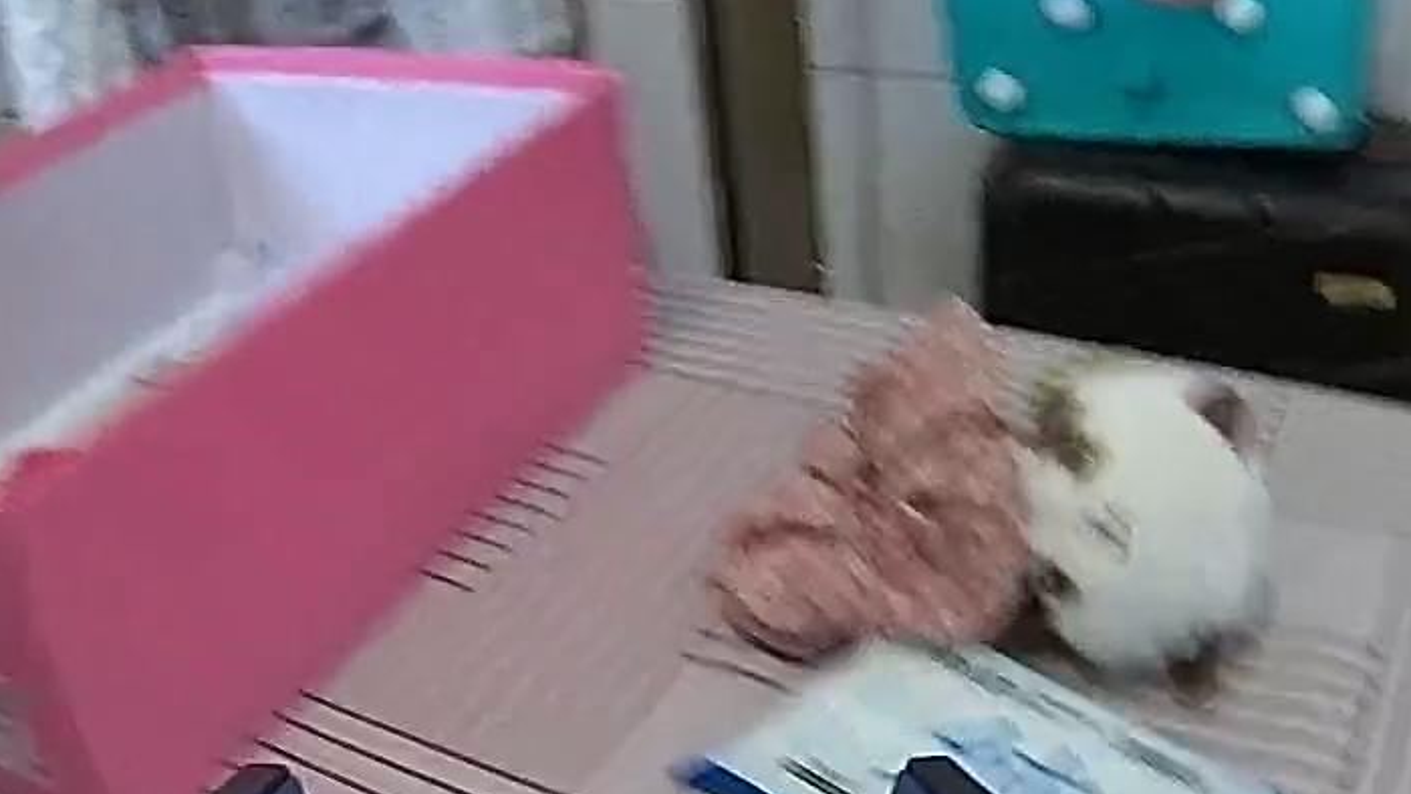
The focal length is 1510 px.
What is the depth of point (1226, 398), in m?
0.361
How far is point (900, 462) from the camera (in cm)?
41.1
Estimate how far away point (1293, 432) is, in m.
0.468
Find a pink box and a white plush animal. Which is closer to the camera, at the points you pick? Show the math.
Pink box: at (289, 365), depth: about 38.3 cm
White plush animal: at (1139, 484), depth: about 34.8 cm
Comparison: 34.8 < 38.3
Answer: white plush animal
